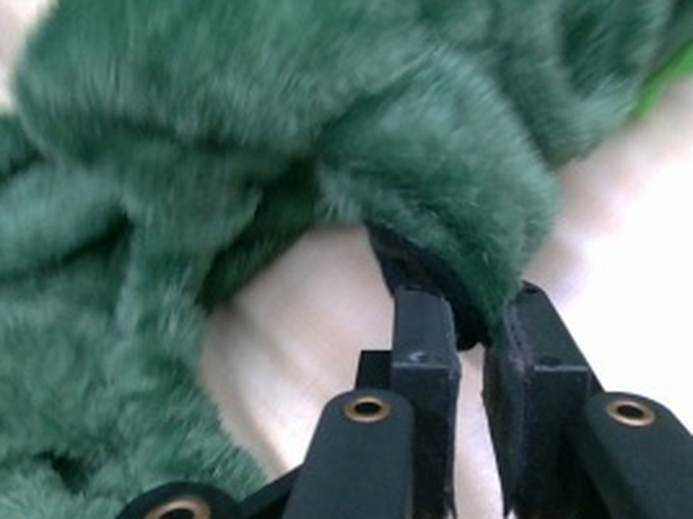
Find the depth of point 442,476. (in inches) Just the number.

2.9

What distance is point 216,60 from the camera at (inches)? Just the number.

4.7

Which one is more distant from the lens: point 452,27 or point 364,328?

point 364,328

quick q: point 195,115 farther from cam than point 533,426?

Yes

